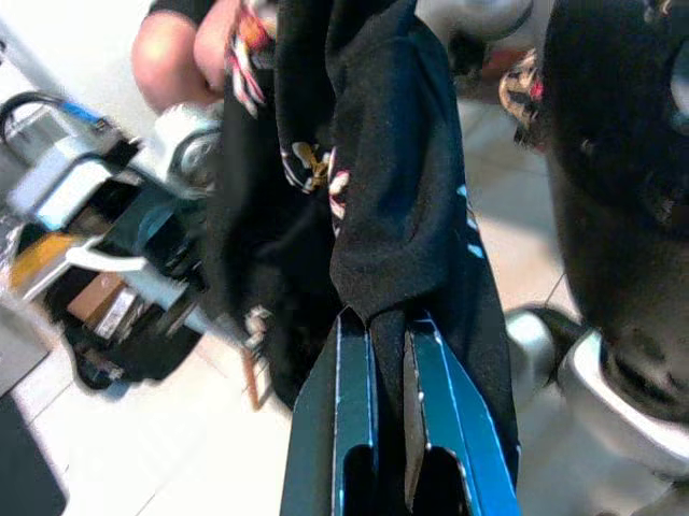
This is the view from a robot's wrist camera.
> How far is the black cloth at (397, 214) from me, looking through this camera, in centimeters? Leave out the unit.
10.7
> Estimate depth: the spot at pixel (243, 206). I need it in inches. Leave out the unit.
7.6
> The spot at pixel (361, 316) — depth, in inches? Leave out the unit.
3.8
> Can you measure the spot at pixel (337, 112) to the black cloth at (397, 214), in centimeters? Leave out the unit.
4.4
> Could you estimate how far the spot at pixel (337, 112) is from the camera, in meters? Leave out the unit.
0.132
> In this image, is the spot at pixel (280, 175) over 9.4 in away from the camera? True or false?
false
